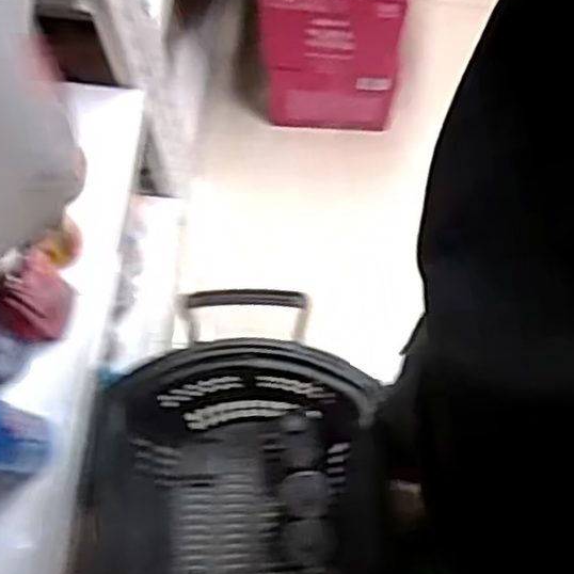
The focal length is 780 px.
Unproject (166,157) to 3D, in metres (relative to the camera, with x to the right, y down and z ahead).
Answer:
(-0.200, -0.217, 1.324)

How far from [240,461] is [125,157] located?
540 millimetres

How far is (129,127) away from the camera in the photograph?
109.6 centimetres

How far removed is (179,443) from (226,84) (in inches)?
27.01

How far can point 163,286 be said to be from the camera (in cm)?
141.8

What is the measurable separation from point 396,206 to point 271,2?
2.043ft

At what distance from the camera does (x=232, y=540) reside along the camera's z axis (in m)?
1.303

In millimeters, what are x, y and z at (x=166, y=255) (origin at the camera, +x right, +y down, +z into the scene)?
(-214, -56, 1415)

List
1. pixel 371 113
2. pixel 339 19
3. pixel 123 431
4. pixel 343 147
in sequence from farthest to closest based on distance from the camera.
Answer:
pixel 343 147 → pixel 371 113 → pixel 339 19 → pixel 123 431

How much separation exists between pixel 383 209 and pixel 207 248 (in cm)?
41.7

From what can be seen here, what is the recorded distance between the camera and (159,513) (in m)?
1.268

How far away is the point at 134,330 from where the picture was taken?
4.366 feet

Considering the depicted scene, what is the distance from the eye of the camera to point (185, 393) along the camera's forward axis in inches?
43.33

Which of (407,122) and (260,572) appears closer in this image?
(260,572)

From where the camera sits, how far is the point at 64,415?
3.001ft

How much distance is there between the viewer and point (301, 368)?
3.402 ft

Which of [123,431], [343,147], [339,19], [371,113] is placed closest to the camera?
[123,431]

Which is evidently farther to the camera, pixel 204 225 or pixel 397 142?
pixel 397 142

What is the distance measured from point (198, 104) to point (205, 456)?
0.636 m

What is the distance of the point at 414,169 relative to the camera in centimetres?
169.0

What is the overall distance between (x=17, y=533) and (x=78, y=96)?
0.543 metres

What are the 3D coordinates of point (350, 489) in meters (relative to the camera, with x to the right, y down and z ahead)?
(0.097, 0.310, 1.193)

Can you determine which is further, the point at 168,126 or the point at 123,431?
the point at 168,126
